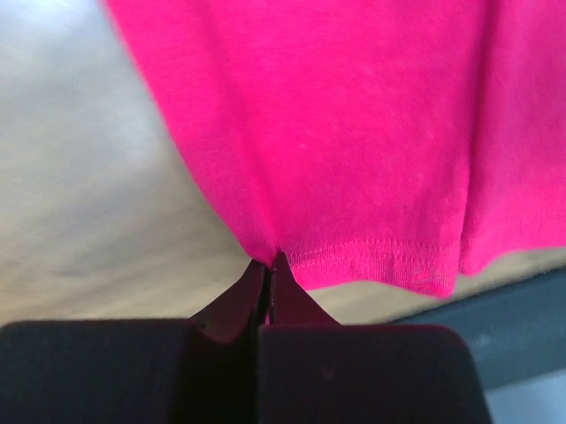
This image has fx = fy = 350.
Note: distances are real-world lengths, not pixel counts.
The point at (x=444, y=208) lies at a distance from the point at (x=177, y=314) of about fourteen centimetres.
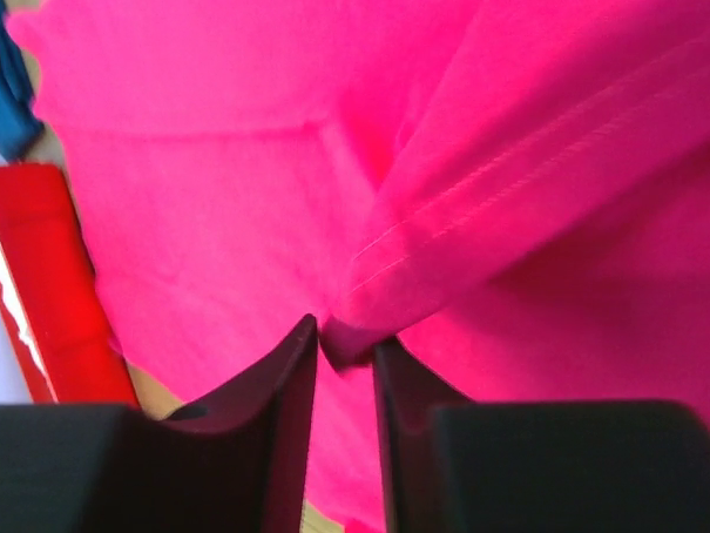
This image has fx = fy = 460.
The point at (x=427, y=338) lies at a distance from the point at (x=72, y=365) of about forty-seven centimetres.
